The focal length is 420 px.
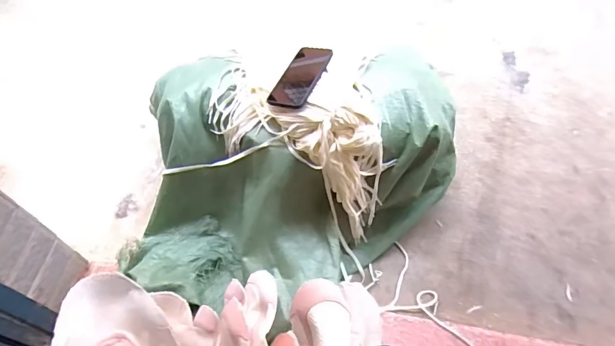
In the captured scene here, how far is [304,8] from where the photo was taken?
1578mm

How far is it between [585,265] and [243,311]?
77.2 centimetres

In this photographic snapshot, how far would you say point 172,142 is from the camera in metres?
0.917

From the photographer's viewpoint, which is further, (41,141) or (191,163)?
(41,141)

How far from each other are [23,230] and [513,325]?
3.262 feet

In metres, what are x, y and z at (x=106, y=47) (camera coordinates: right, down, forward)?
(-0.923, -0.578, 1.938)

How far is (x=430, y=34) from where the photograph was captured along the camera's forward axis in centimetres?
154.0

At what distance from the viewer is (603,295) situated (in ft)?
2.950

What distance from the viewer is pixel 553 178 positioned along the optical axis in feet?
3.649

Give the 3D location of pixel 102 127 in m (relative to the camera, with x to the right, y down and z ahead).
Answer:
(-0.894, -0.197, 1.842)

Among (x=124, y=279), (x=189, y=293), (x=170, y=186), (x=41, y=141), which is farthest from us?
(x=41, y=141)

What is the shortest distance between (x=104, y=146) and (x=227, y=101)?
3.687ft

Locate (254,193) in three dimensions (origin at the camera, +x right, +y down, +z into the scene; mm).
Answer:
(-113, 44, 899)

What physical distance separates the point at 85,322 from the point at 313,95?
0.546 m

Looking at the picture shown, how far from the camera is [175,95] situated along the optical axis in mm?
925

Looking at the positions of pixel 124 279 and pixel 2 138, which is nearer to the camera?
pixel 124 279

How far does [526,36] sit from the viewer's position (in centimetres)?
154.7

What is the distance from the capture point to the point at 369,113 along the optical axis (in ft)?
2.836

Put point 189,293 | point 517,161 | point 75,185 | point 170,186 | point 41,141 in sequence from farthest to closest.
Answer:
1. point 41,141
2. point 75,185
3. point 517,161
4. point 170,186
5. point 189,293

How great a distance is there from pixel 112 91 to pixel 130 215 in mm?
1003

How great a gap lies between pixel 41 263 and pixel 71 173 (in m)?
0.771

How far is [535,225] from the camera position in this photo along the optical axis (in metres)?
1.019

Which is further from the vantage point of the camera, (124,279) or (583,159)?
(583,159)
